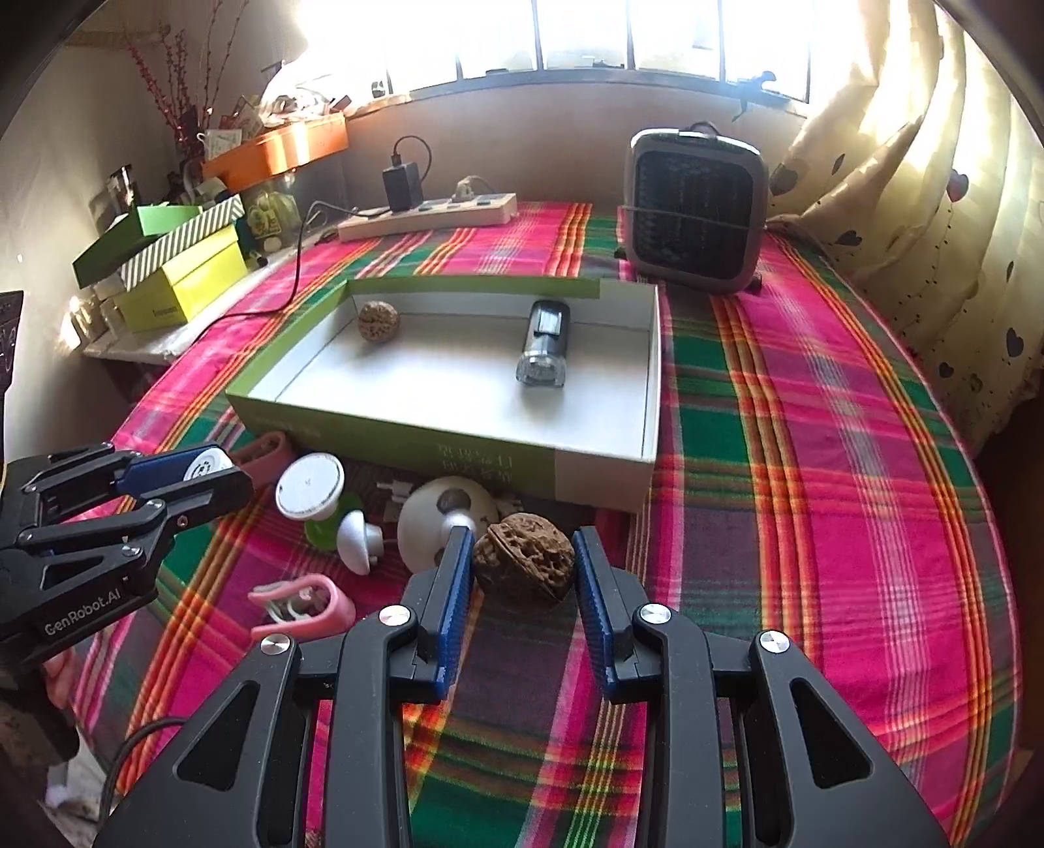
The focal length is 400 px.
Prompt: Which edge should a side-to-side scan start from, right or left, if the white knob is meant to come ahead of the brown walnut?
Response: left

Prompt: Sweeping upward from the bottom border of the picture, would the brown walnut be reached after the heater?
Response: no

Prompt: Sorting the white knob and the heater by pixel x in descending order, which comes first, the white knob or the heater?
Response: the heater

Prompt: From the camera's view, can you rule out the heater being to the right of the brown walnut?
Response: no

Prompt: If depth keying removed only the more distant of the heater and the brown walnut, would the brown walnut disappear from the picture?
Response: no

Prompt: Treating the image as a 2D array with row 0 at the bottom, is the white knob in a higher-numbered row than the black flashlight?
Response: no

